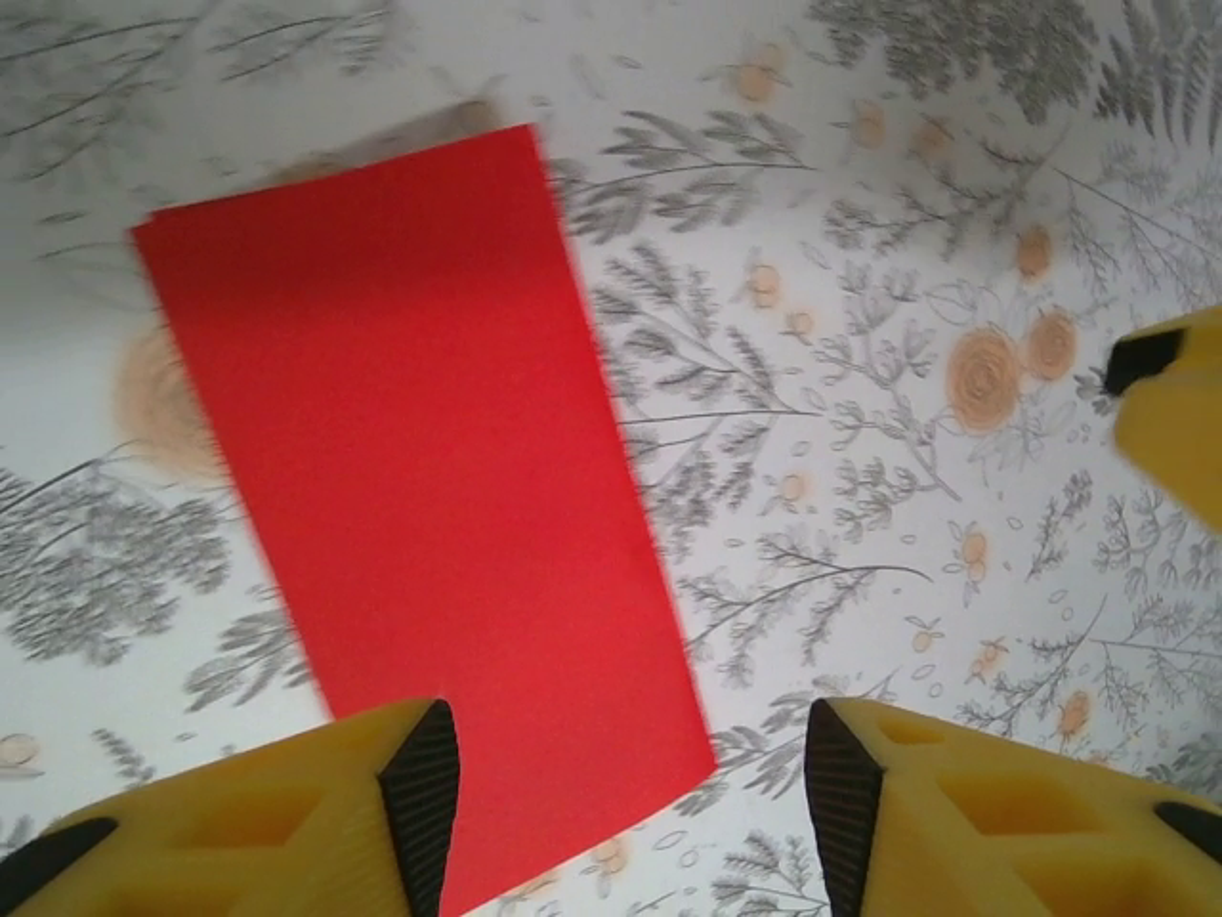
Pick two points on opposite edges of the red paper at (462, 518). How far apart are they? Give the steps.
True size: about 20.6 cm
Endpoints: (330, 178), (589, 845)
Apparent size = sqrt((589 - 330)^2 + (845 - 178)^2) = 716 px
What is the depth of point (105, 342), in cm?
16.8
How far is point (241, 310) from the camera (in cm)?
17.8
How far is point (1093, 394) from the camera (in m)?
0.31
